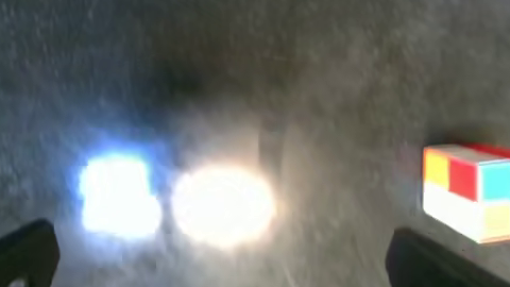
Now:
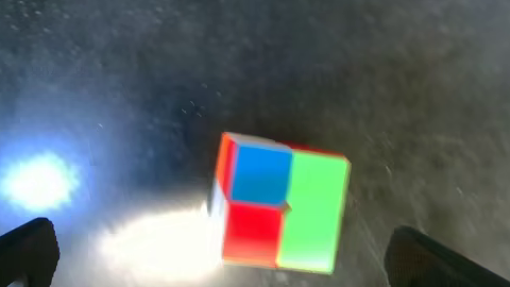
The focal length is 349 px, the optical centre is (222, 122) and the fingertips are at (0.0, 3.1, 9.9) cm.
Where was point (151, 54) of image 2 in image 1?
[366, 107]
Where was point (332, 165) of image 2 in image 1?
out of view
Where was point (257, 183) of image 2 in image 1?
[494, 187]
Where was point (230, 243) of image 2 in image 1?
[484, 231]
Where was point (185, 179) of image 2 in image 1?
[404, 189]
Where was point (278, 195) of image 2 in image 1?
[508, 192]
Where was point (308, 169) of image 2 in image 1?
out of view
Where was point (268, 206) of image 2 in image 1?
[503, 201]
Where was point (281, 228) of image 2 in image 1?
out of view
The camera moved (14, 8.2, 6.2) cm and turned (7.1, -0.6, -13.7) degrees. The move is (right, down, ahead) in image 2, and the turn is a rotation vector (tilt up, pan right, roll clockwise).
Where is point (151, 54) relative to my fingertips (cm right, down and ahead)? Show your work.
In image 1: (366, 107)
Lens distortion: small
With the camera's turn undone = (366, 107) rotated by (-7.1, 0.6, 13.7) degrees = (366, 185)
Parallax in x = 366 − 151 = 215 px
Pixels from centre = 366 − 222 = 144 px
Depth = (focal length × move right − pixels from centre × move ahead) ÷ parallax = (349 × 14 − 144 × 6.2) ÷ 215 = (4886 − 892.8) ÷ 215 = 3993.2 ÷ 215 = 18.6 cm
Right of the camera = (x − centre x) × depth ÷ focal length = (151 − 222) × 18.6 ÷ 349 = -3.8 cm
Down from the camera = (y − centre y) × depth ÷ focal length = (54 − 122) × 18.6 ÷ 349 = -3.6 cm
From the fingertips = (right, down, depth) − fingertips = (-3.8, -3.6, 18.6) − (0.0, 3.1, 9.9) = (-3.8, -6.7, 8.7) cm
Between the fingers? no
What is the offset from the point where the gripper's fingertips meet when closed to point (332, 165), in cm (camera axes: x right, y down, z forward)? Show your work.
In image 1: out of view, so can't triangulate
Depth by eye ≈ 14.4 cm
Right of the camera = (x − centre x) × depth ÷ focal length = (332 − 222) × 14.4 ÷ 349 = 4.5 cm
Down from the camera = (y − centre y) × depth ÷ focal length = (165 − 122) × 14.4 ÷ 349 = 1.8 cm
From the fingertips = (right, down, depth) − fingertips = (4.5, 1.8, 14.4) − (0.0, 3.1, 9.9) = (4.5, -1.3, 4.5) cm
Between the fingers? no
